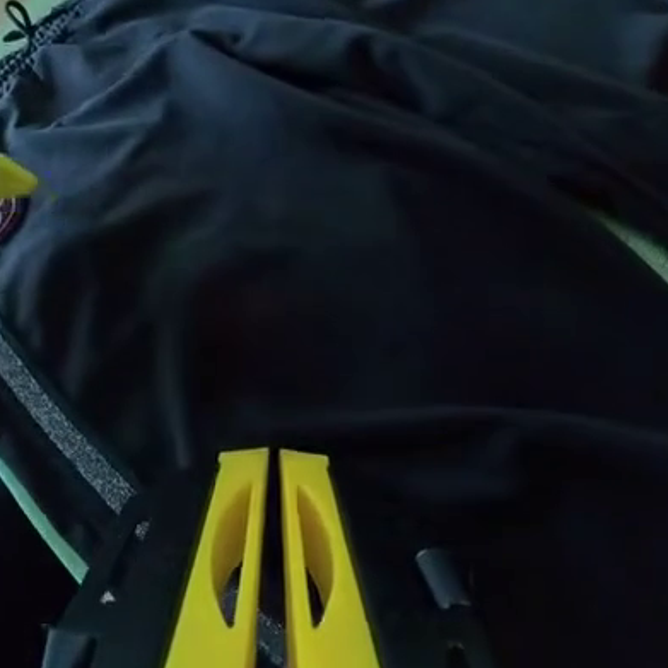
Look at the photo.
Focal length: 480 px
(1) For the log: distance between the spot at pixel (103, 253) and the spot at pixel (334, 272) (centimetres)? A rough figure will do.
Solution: About 14 cm
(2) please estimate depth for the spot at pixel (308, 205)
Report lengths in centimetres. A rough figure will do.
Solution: About 27 cm
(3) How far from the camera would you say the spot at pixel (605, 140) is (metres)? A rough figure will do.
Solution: About 0.25 m
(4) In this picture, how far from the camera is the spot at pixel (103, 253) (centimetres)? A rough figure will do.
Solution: About 28 cm
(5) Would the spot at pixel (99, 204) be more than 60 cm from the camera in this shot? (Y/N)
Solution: N
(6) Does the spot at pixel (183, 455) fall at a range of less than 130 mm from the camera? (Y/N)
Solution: N
